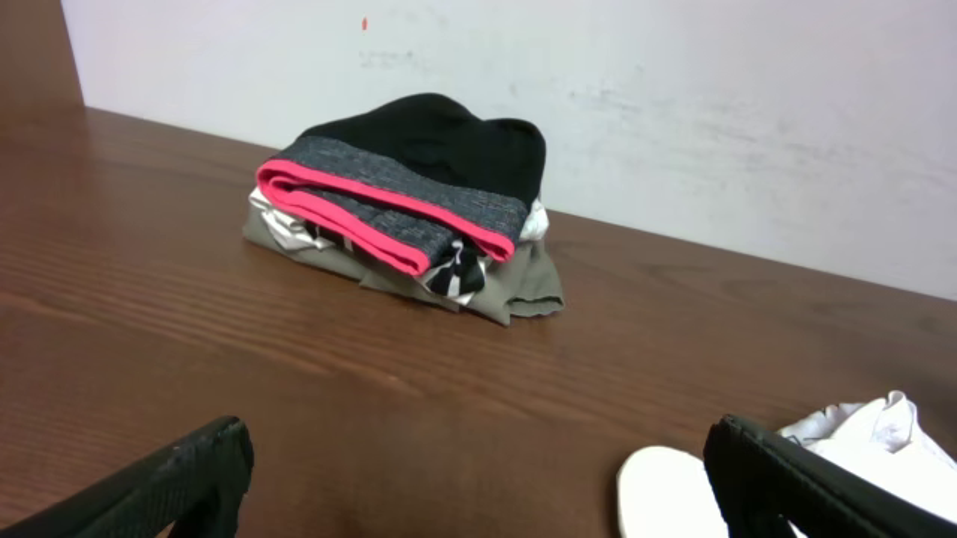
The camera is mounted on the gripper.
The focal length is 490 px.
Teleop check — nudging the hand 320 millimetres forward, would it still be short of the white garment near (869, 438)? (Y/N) N
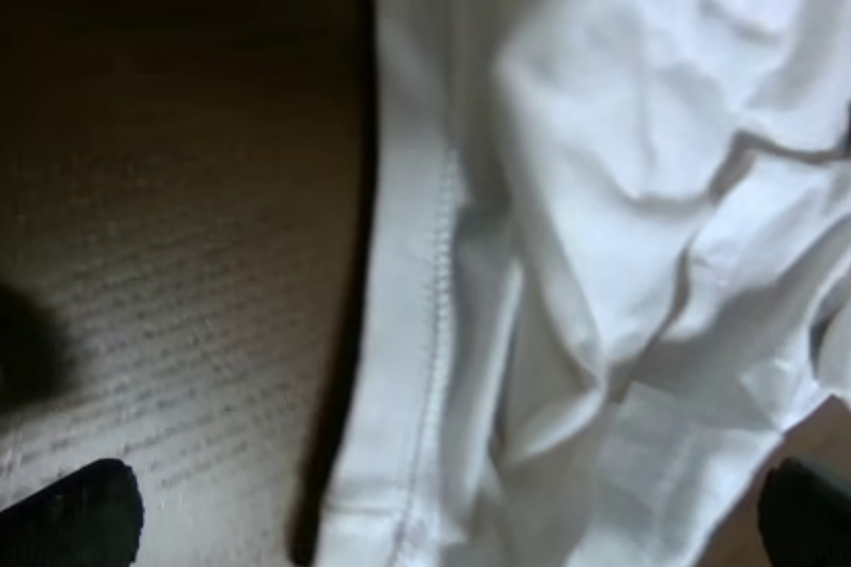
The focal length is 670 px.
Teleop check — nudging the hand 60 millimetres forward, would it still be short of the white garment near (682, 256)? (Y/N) Y
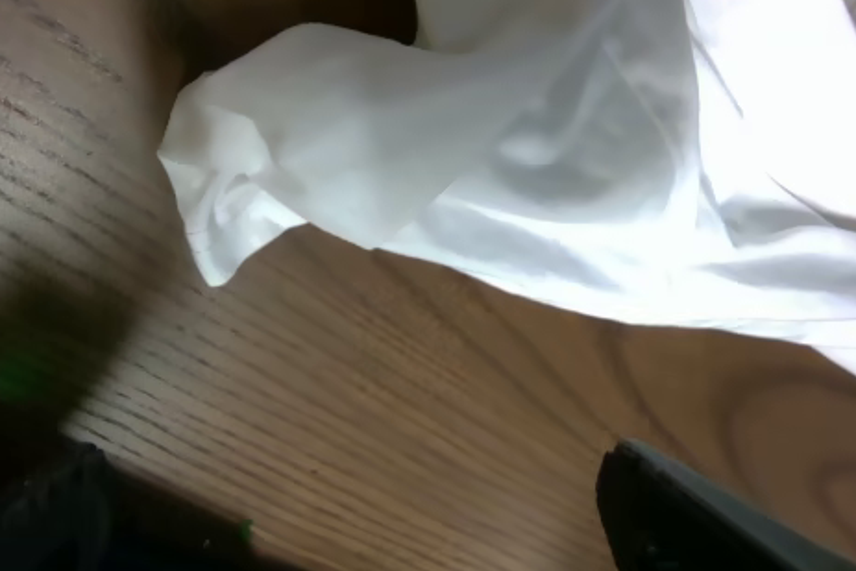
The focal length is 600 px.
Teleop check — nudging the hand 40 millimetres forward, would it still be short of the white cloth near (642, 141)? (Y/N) Y
